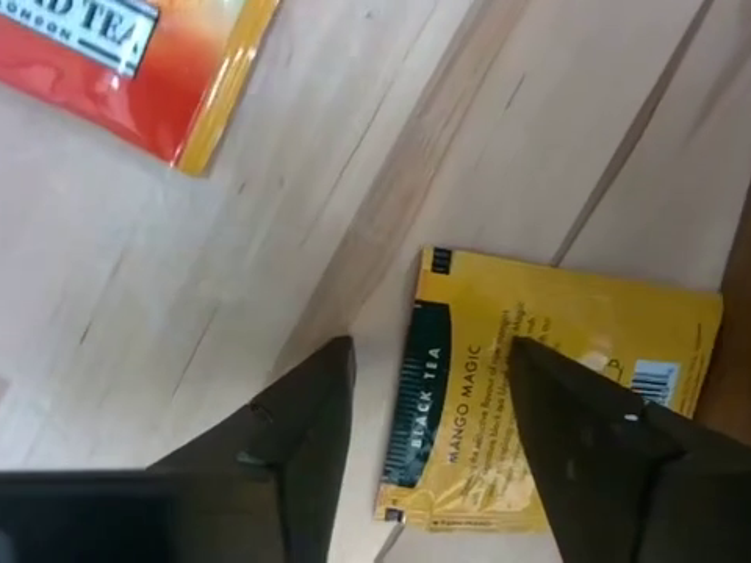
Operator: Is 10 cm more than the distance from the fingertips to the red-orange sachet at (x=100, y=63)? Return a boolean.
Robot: true
